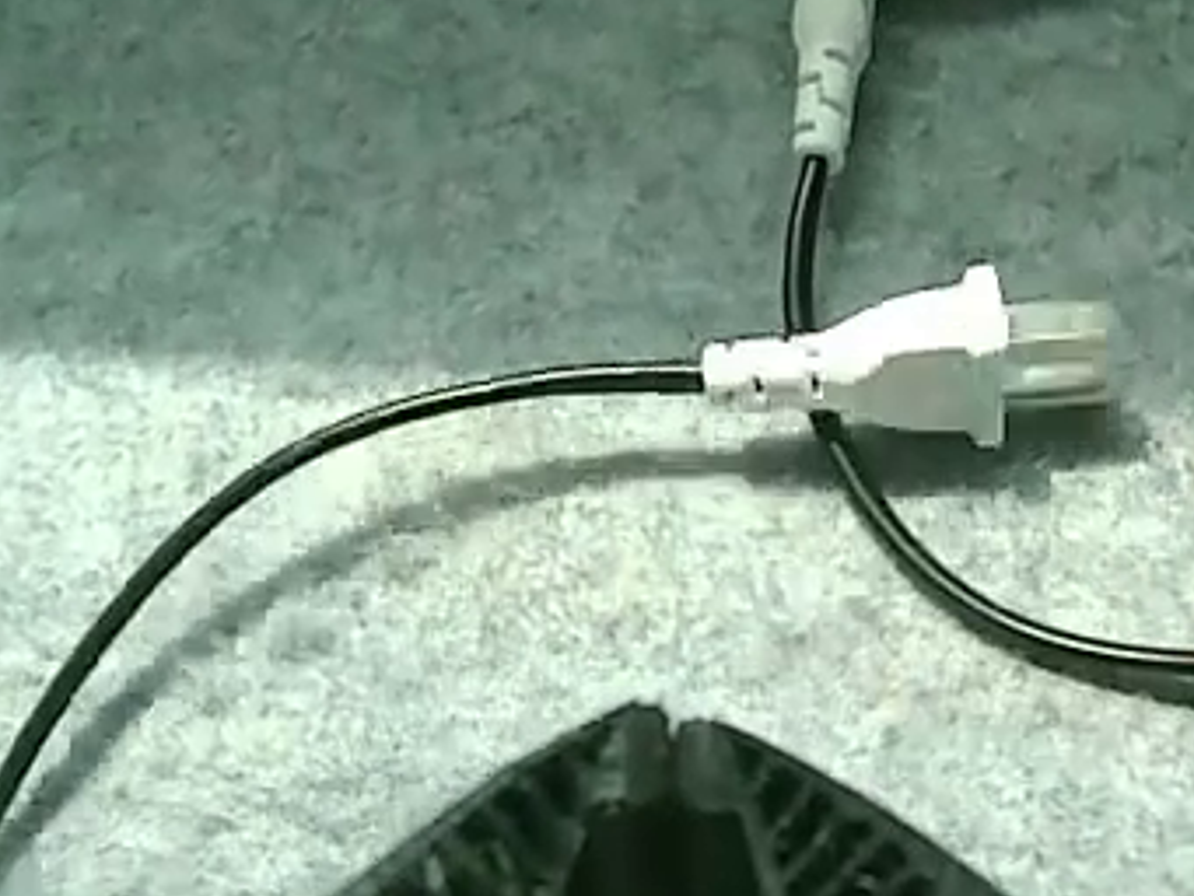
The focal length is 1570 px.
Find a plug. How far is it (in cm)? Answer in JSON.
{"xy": [954, 355], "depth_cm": 19.6}
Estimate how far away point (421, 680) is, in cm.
20.9
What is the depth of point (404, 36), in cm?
24.8
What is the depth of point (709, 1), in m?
0.242
